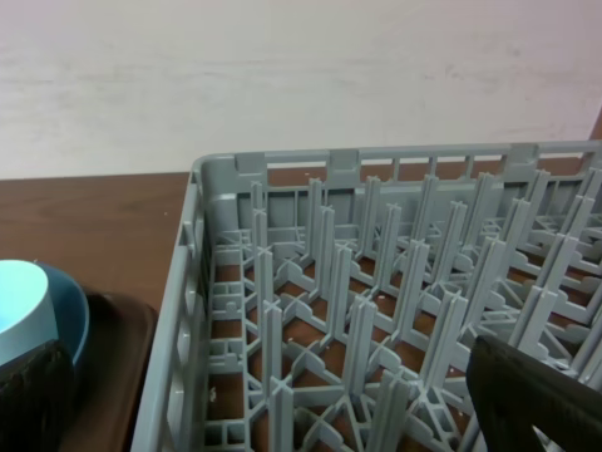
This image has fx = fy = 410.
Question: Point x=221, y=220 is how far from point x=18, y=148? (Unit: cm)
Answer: 36.5 cm.

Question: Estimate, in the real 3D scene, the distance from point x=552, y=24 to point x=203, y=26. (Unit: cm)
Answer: 46.7 cm.

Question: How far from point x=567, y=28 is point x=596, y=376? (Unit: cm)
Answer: 50.6 cm.

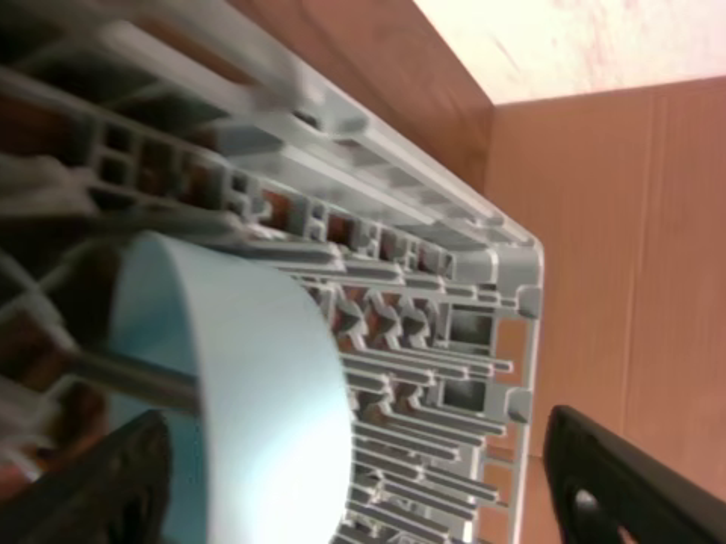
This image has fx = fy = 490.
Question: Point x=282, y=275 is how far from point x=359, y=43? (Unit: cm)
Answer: 27.6 cm.

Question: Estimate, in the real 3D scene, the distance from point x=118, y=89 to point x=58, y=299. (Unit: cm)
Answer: 8.0 cm.

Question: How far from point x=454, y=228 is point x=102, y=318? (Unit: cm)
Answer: 25.6 cm.

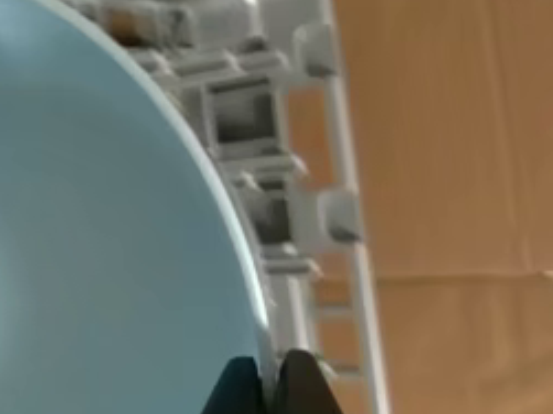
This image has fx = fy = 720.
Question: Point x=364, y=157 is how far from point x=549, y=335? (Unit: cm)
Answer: 17.0 cm.

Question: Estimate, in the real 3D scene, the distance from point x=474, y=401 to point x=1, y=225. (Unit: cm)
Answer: 44.1 cm.

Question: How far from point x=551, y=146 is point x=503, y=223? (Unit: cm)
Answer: 5.9 cm.

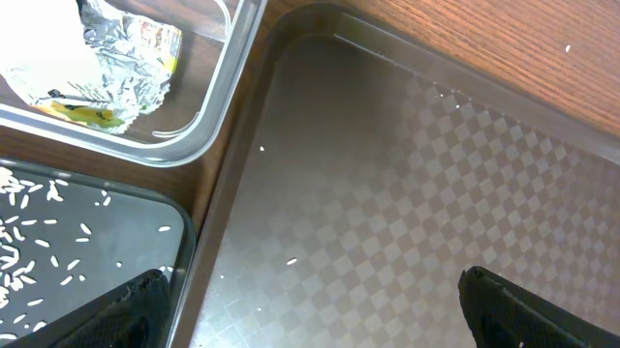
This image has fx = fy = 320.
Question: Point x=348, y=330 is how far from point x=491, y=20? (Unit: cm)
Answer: 27.6 cm.

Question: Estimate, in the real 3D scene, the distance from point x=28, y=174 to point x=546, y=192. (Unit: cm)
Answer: 38.1 cm.

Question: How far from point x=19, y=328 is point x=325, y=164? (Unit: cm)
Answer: 19.7 cm.

